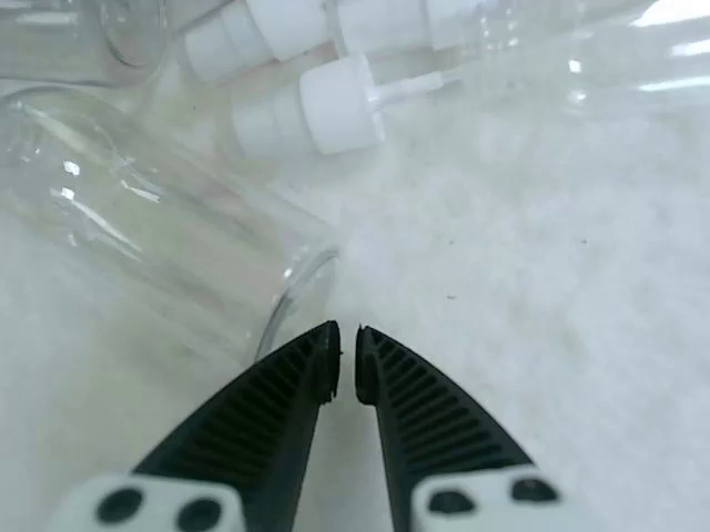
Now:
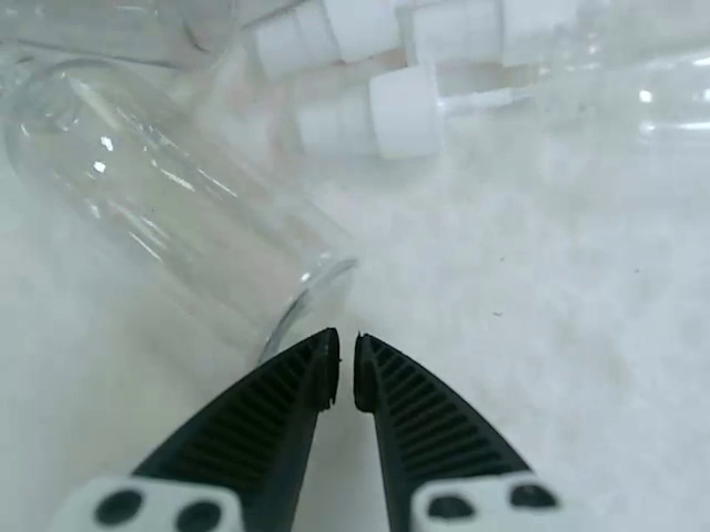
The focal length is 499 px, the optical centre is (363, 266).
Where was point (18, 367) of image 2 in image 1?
out of view
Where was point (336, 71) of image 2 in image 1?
[270, 70]
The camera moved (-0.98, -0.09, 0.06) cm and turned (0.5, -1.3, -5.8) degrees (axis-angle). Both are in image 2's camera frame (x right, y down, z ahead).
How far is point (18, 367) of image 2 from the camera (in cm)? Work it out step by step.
In image 1: out of view, so can't triangulate
Estimated depth ≈ 15.2 cm
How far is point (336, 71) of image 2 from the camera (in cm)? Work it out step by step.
In image 1: (270, 70)
Lens distortion: small
Corrected for the turn = (270, 70) rotated by (-0.5, 1.3, 5.8) degrees = (302, 68)
Shift in x = 302 − 336 = -34 px
Pixels from centre = 302 − 363 = -61 px
Depth = (focal length × move right − pixels from centre × move ahead) / shift = (499 × (-0.98) − (-61) × 0.06) / (-34) = (-489.02 − (-3.66)) / (-34) = -485.36 / (-34) = 14.3 cm
